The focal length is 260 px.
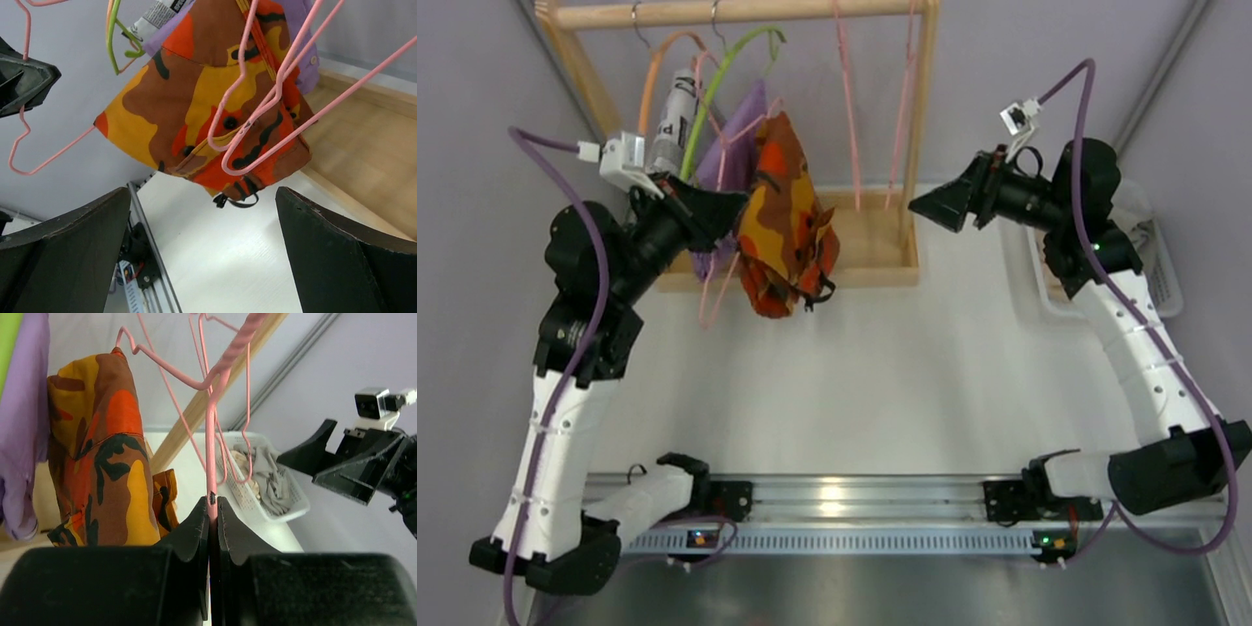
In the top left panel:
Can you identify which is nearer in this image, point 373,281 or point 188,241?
point 373,281

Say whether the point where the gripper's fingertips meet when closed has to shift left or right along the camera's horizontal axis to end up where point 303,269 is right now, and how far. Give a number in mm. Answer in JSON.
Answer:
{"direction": "right", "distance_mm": 45}

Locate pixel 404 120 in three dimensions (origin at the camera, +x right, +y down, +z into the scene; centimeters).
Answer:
(38.5, -7.5, 49.6)

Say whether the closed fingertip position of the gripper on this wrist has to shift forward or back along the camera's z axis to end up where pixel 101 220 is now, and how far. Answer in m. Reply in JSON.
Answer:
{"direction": "back", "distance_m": 0.040}

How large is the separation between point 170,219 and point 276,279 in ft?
1.14

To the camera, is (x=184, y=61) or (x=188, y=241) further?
(x=188, y=241)

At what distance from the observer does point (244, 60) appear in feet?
0.98

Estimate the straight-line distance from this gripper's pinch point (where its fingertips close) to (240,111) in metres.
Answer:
0.21

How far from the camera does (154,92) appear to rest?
313 mm

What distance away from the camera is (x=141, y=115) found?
1.075 ft

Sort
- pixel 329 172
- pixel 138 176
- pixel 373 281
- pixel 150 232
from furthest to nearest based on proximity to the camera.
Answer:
pixel 138 176 → pixel 150 232 → pixel 329 172 → pixel 373 281

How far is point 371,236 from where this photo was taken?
0.262 ft

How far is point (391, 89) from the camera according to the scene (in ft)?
1.63

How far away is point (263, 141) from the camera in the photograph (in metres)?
0.37

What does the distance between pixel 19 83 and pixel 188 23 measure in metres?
0.20

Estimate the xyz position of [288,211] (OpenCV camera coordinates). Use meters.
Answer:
(0.041, 0.027, 0.131)

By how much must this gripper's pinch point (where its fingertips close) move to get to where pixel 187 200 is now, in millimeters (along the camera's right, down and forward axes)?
(-55, 99, 579)

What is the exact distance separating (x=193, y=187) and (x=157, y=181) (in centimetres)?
16.8

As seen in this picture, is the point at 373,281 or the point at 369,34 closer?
the point at 373,281

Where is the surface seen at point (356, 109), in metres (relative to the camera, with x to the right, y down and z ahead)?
(0.334, -0.110, 0.569)

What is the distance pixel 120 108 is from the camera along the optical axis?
327 mm

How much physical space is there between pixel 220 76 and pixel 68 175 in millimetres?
724

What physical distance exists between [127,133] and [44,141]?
1.825 feet

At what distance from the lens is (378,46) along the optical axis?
57.9 cm

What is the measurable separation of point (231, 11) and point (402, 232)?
0.39 m

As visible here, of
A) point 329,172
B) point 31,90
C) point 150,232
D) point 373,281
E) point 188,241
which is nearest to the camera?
point 373,281

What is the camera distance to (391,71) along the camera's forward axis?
581 millimetres
